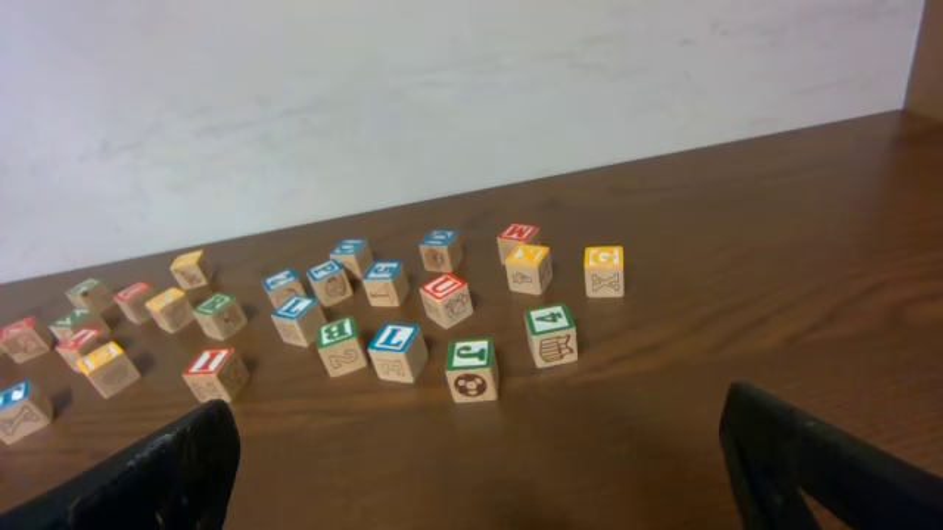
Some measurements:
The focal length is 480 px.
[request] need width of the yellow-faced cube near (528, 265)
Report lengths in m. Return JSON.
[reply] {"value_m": 0.039}
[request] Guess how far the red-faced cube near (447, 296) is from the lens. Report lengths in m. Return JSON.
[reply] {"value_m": 0.383}
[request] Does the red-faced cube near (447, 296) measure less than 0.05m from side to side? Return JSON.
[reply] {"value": true}
